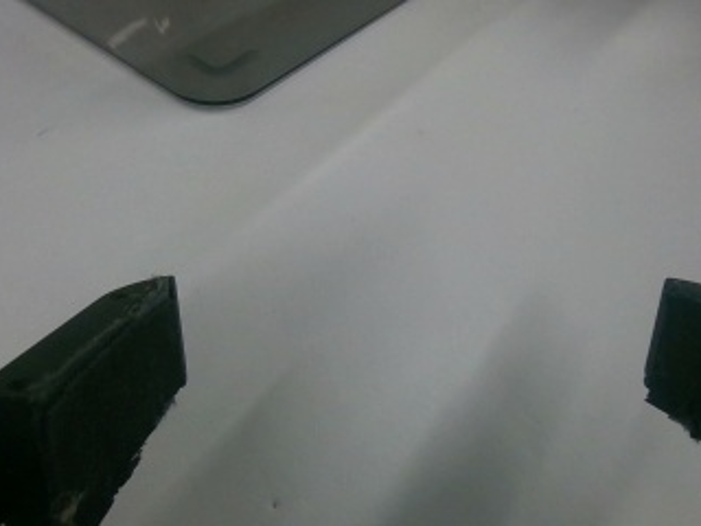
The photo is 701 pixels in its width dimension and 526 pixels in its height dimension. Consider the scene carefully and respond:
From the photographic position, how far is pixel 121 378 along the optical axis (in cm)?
7.2

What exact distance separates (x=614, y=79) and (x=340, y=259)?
16.2 centimetres

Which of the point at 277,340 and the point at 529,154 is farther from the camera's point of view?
the point at 529,154

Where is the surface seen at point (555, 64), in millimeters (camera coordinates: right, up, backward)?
(94, 91, -211)

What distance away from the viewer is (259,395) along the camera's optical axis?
0.119m

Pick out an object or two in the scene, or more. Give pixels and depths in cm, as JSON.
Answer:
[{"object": "bin", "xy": [226, 60], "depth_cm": 19.0}]

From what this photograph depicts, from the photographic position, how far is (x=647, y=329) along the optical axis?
0.137 meters

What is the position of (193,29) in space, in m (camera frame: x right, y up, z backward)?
(-0.066, 0.098, -0.201)

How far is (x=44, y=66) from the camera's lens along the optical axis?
7.15 inches

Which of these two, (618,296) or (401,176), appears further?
(401,176)

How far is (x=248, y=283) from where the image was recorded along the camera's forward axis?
0.136 meters

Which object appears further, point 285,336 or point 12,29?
point 12,29

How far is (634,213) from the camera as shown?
0.164m

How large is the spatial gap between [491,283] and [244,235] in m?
0.076

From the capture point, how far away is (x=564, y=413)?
0.121m

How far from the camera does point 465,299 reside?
13.8cm

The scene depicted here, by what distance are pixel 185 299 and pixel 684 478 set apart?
13.7cm

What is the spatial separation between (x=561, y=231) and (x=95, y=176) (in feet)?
0.503
